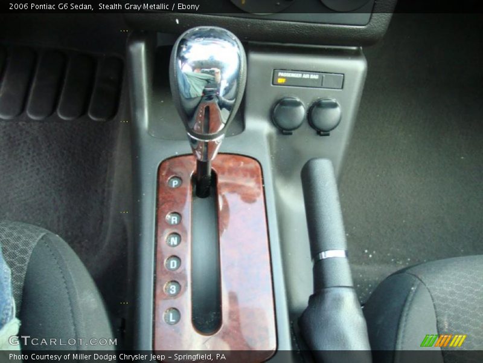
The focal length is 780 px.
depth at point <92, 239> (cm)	90.4
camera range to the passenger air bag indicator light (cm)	75.4
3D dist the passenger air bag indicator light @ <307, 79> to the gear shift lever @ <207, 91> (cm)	21.9
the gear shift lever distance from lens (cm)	55.6
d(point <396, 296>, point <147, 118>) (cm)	28.4
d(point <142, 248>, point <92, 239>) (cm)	24.3
